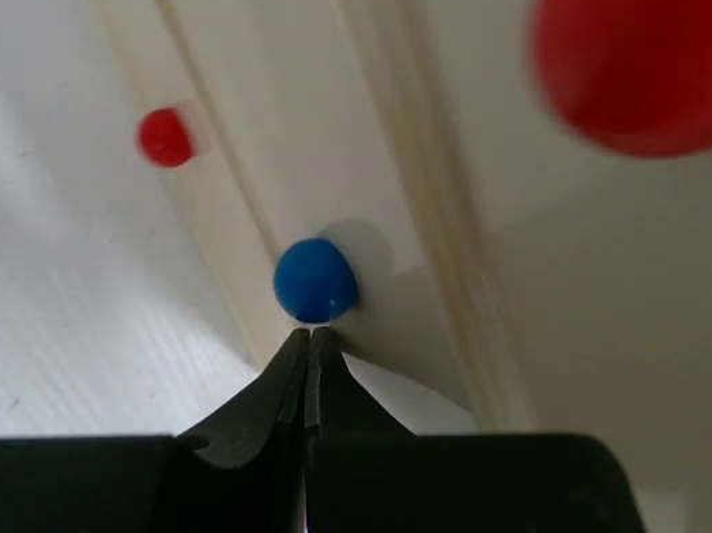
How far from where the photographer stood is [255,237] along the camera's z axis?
0.158m

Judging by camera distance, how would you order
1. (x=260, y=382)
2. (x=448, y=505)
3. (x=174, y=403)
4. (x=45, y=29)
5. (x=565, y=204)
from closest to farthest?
1. (x=448, y=505)
2. (x=565, y=204)
3. (x=260, y=382)
4. (x=45, y=29)
5. (x=174, y=403)

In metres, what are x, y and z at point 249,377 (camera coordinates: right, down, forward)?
(-0.049, 0.051, 0.243)

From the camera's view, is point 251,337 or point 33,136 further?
point 251,337

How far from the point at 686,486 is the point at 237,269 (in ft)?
0.508

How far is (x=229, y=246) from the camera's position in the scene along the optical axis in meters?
0.187

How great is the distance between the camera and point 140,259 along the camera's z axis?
0.689 feet

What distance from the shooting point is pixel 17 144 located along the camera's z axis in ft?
0.596

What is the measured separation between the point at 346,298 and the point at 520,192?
56 mm

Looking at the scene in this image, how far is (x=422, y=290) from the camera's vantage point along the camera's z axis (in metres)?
0.094

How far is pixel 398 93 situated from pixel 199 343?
0.180m

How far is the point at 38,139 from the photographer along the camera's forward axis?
185 millimetres

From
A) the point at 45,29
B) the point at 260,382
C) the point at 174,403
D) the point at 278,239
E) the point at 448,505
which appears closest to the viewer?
the point at 448,505

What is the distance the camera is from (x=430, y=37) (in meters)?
0.065

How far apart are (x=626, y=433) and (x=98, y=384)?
197mm

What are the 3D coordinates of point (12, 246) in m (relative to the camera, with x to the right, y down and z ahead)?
(-0.123, -0.007, 0.186)

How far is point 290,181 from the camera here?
118 mm

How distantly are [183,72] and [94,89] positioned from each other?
0.070 m

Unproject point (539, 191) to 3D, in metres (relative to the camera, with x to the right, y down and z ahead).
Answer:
(0.021, -0.009, 0.063)

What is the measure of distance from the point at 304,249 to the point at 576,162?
6.8 centimetres

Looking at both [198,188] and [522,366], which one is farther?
[198,188]

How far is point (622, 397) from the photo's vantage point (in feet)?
0.222

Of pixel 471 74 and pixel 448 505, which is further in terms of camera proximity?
pixel 471 74
